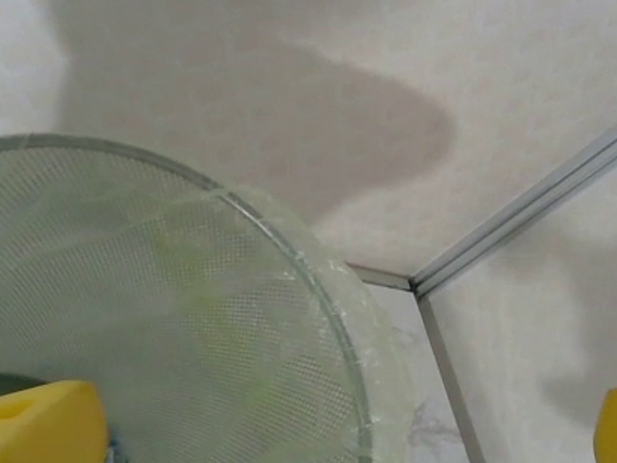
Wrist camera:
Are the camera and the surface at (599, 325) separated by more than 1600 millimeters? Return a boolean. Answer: false
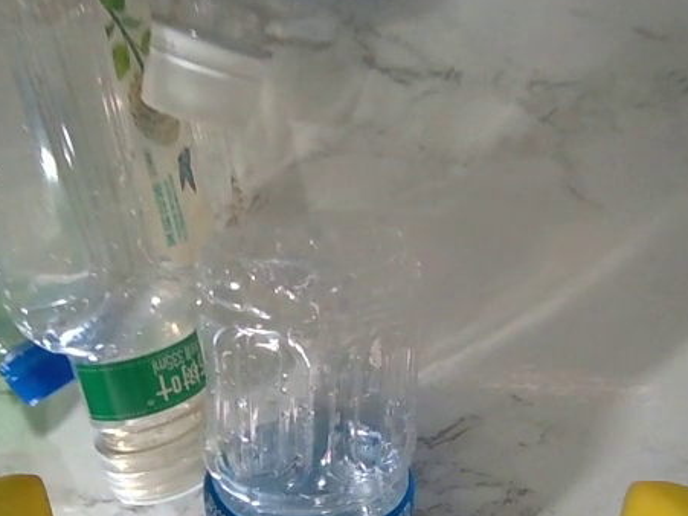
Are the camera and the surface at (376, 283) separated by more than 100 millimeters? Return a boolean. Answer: true
